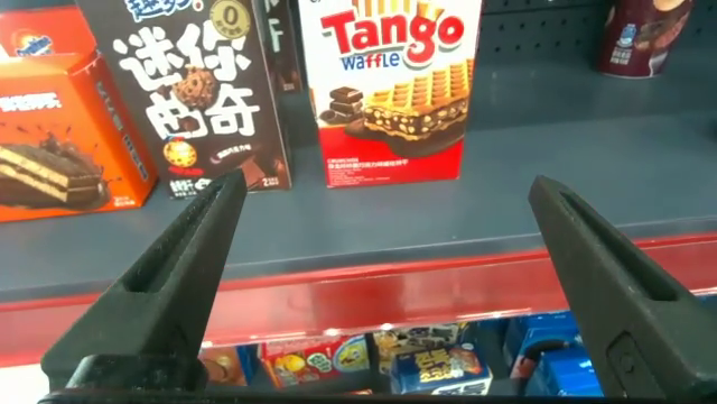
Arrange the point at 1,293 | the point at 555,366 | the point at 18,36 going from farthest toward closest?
the point at 555,366, the point at 18,36, the point at 1,293

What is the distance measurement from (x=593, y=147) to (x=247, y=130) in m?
0.267

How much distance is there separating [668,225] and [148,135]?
1.085 feet

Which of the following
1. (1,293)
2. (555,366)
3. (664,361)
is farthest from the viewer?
(555,366)

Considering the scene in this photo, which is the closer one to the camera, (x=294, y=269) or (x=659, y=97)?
(x=294, y=269)

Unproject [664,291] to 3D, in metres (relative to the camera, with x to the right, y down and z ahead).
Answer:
(0.067, 0.019, 0.080)

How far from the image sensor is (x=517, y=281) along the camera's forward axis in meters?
0.217

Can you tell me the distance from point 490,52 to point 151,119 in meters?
0.370

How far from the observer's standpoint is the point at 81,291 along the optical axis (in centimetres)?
21.1

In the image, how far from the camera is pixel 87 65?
0.711ft

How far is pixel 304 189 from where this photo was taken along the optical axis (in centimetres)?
27.1

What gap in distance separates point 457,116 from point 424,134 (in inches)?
0.94

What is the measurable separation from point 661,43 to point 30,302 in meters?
0.556

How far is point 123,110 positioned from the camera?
244mm

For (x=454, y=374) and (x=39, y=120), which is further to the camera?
(x=454, y=374)

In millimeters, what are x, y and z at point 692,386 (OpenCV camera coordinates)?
(57, 31, 63)

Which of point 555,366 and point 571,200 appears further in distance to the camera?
point 555,366

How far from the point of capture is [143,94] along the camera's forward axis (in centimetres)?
21.9

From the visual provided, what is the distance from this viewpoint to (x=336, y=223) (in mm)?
239

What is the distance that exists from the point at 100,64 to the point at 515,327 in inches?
21.69

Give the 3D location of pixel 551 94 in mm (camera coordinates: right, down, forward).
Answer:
(194, -111, 369)

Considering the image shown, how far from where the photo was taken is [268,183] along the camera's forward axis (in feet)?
0.872

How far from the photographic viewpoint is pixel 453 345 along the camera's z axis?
1.463ft
